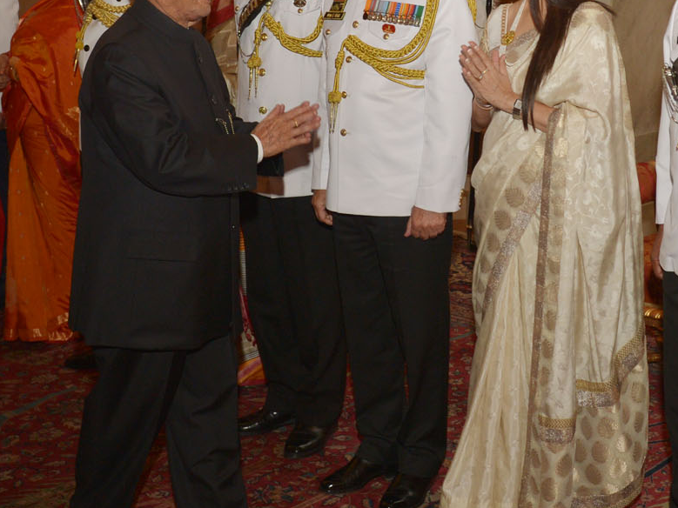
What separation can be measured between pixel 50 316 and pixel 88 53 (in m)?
1.28

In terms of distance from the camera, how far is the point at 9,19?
18.3 feet

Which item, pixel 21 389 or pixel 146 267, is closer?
pixel 146 267

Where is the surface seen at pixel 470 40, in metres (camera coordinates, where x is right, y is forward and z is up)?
(0.38, 3.53, 0.63)

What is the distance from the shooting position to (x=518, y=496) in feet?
11.3

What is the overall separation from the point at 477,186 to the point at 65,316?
2.61 meters

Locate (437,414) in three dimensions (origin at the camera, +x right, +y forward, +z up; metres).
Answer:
(0.30, 3.77, -0.49)

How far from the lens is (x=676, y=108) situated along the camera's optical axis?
315 centimetres

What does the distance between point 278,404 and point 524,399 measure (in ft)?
4.28

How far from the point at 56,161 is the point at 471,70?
8.08 ft

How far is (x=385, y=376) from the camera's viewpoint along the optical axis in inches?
152

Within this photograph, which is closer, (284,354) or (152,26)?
(152,26)

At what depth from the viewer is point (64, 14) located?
5195 mm

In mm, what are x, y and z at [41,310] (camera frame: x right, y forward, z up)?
(-1295, 5360, -246)

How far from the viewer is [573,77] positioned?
324cm

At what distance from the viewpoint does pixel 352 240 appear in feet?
12.4

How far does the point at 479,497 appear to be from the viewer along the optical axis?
3.42 metres

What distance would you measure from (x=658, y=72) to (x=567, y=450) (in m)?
2.98

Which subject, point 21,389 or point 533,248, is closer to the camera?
point 533,248

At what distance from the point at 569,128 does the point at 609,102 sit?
134 mm

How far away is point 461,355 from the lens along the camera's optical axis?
5.20 m
